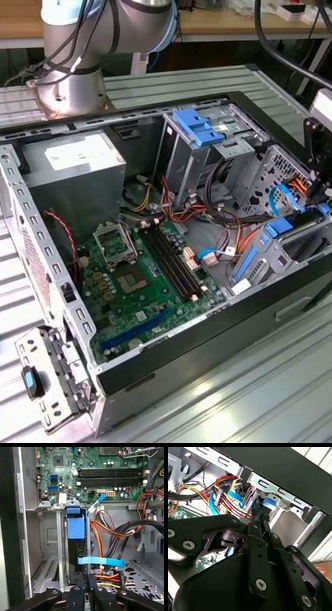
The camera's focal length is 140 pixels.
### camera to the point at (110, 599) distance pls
0.095m

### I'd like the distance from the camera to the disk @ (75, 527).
0.177m

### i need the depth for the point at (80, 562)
0.170m

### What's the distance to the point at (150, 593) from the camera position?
0.216m

